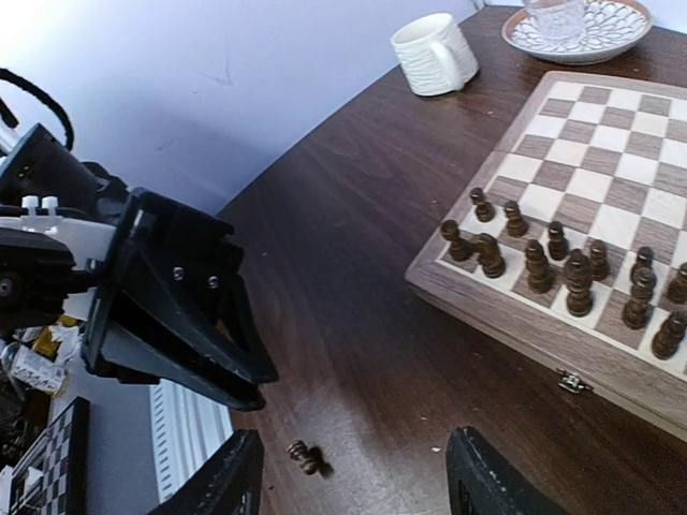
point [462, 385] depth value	8.8in
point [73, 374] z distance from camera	23.2in
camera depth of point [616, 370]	6.0in
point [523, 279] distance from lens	8.6in
